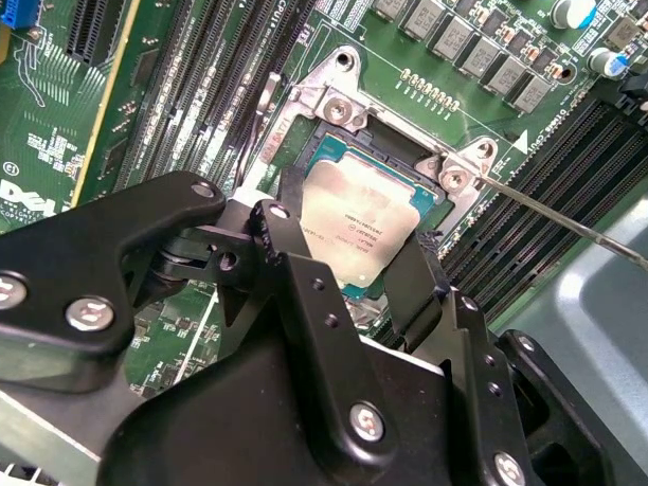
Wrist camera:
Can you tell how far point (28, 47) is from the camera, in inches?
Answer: Around 4.9 in
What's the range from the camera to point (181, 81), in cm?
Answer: Around 12.8 cm
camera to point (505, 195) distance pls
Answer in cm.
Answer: Around 14.6 cm
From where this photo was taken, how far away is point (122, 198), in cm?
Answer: Around 8.8 cm
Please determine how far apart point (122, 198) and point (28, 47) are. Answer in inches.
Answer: Around 3.0 in
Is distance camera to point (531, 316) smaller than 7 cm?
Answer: No
